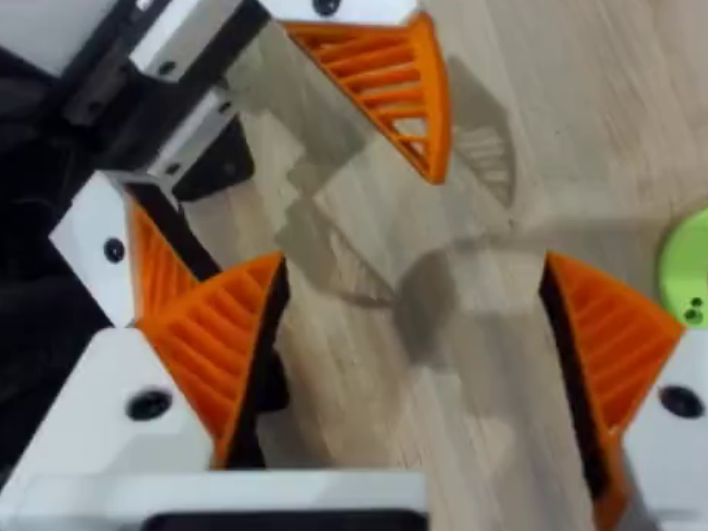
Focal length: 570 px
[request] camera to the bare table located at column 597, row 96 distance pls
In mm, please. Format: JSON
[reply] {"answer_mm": 350}
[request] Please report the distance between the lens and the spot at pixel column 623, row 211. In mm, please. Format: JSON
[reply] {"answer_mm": 350}
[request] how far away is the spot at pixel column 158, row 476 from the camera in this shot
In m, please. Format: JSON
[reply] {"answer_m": 0.11}
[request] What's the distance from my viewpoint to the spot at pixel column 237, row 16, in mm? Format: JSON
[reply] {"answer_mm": 221}
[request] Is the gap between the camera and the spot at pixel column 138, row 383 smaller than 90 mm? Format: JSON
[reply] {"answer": false}
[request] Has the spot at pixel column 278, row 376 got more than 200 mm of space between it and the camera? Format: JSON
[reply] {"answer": true}
